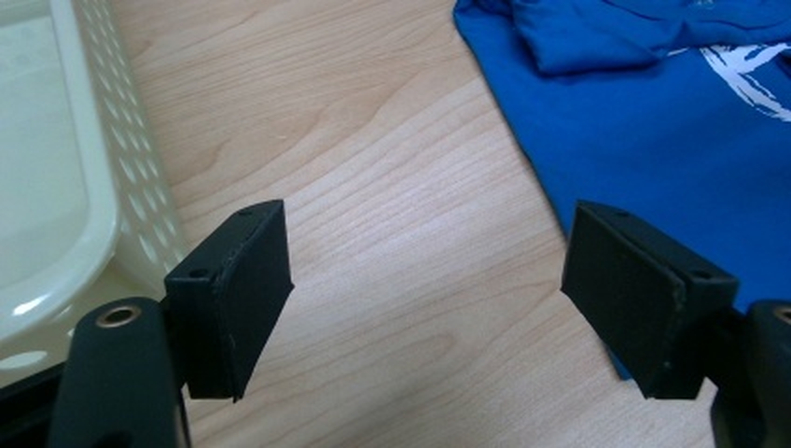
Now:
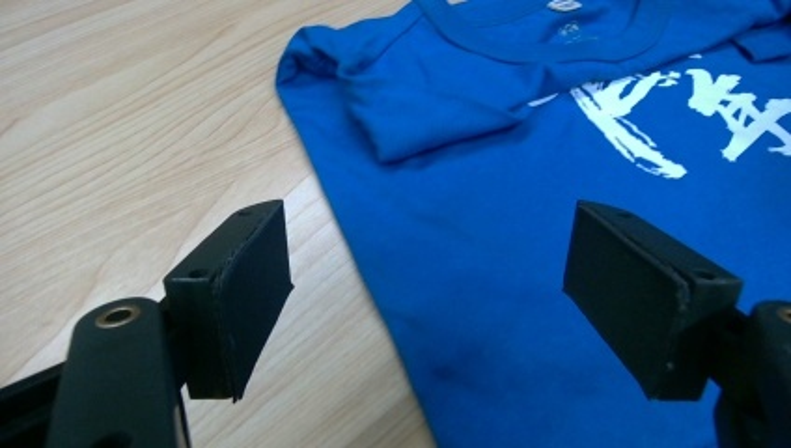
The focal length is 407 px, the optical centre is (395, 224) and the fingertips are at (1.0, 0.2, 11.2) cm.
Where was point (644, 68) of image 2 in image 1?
[770, 39]
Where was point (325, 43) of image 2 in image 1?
out of view
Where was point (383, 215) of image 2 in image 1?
[538, 111]
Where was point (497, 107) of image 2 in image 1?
[640, 44]
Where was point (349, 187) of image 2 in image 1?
[513, 88]
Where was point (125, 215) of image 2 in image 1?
[338, 82]
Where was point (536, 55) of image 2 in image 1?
[675, 14]
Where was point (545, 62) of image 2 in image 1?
[684, 18]
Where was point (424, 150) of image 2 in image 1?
[574, 70]
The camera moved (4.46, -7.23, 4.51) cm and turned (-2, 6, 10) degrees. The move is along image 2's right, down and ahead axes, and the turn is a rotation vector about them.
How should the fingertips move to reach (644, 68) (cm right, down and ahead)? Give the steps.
Same point in image 1: (770, 39)
Lens distortion: small
With the camera's turn undone = (770, 39) rotated by (2, -6, -10) degrees = (669, -18)
Disparity in y = -18 − 68 = -86 px
Pixels from centre = -18 − 224 = -242 px
Depth = (focal length × move down − pixels from centre × move ahead) ÷ disparity = (407 × (-7.23) − (-242) × 4.51) ÷ (-86) = (-2942.61 − (-1091.42)) ÷ (-86) = -1851.19 ÷ (-86) = 21.5 cm
Right of the camera ≈ 13.3 cm
Down from the camera ≈ -8.4 cm
Offset = (right, down, depth) − fingertips = (13.3, -8.4, 21.5) − (1.0, 0.2, 11.2) = (12.3, -8.6, 10.3) cm
Between the fingers? no
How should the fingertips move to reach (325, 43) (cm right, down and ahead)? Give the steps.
Same point in image 1: out of view, so can't triangulate
Depth ≈ 19.2 cm
Right of the camera = (x − centre x) × depth ÷ focal length = (325 − 395) × 19.2 ÷ 407 = -3.3 cm
Down from the camera = (y − centre y) × depth ÷ focal length = (43 − 224) × 19.2 ÷ 407 = -8.5 cm
Offset = (right, down, depth) − fingertips = (-3.3, -8.5, 19.2) − (1.0, 0.2, 11.2) = (-4.3, -8.7, 8.0) cm
Between the fingers? no
